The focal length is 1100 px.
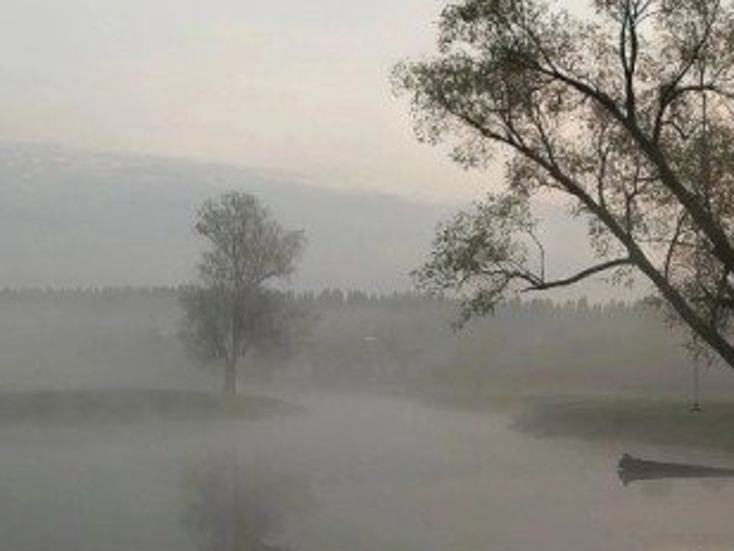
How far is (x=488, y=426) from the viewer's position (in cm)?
6657

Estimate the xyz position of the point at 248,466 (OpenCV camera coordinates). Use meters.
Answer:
(-4.28, 7.09, 40.84)

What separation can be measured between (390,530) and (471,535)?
6.27ft

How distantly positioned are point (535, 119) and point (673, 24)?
4873mm

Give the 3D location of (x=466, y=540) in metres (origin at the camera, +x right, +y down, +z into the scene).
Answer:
(2.12, 5.60, 22.71)

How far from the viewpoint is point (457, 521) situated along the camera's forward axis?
2562 cm

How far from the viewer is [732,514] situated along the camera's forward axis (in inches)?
1050

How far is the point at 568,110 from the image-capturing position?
110 ft

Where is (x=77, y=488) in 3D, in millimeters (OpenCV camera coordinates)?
(-8492, 6384, 33551)

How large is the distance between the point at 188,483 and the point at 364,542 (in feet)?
45.0

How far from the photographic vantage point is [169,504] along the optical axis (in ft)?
96.6

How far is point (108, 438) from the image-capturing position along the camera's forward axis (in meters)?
56.9

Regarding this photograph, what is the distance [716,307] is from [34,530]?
20236 mm

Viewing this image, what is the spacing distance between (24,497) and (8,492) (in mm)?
1436

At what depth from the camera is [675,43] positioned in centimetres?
3231

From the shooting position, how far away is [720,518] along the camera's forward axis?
25.8 m

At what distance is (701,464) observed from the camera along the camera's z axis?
135ft
